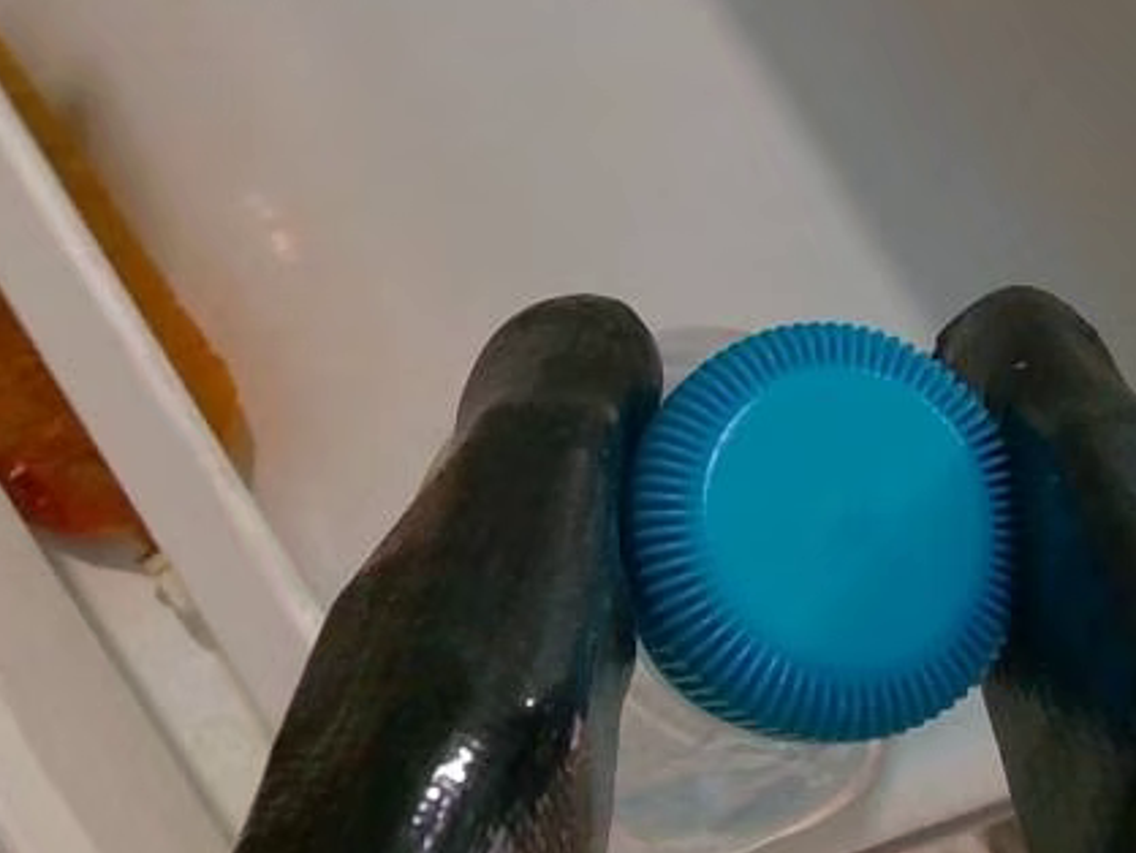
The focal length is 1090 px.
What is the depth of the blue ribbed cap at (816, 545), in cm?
7.7
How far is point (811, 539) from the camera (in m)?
0.08
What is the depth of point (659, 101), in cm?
24.3
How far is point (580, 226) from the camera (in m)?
0.25
